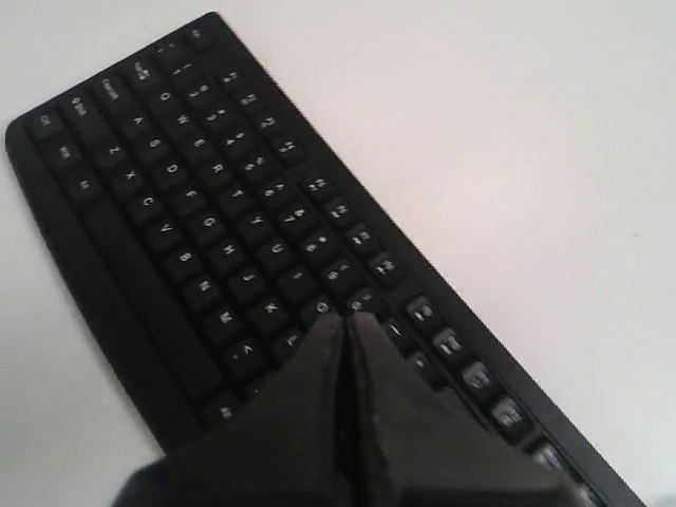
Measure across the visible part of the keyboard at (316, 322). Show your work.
Actual span ≈ 14.4 cm
Opposite edges: (168, 451), (409, 242)
Span in pixels = √((409 − 168)² + (451 − 242)²) = 319 px
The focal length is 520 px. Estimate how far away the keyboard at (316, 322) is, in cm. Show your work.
Depth = focal length × actual span ÷ span in pixels = 520 × 14.4 ÷ 319 = 23.5 cm
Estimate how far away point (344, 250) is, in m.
0.255
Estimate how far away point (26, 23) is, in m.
0.333
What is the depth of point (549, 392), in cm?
23.4
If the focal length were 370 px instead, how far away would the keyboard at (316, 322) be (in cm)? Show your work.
Depth = focal length × actual span ÷ span in pixels = 370 × 14.4 ÷ 319 = 16.7 cm
